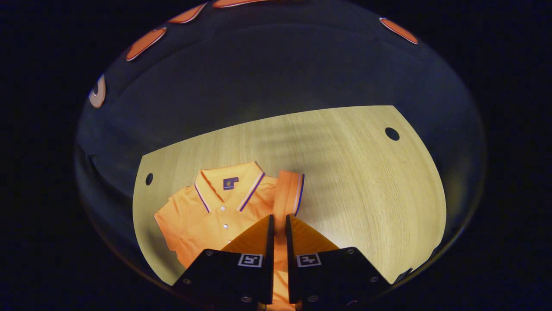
- measured distance the wooden table located at (353, 181) to pixel (298, 122): 8.8 inches
- orange polo shirt in frame: yes
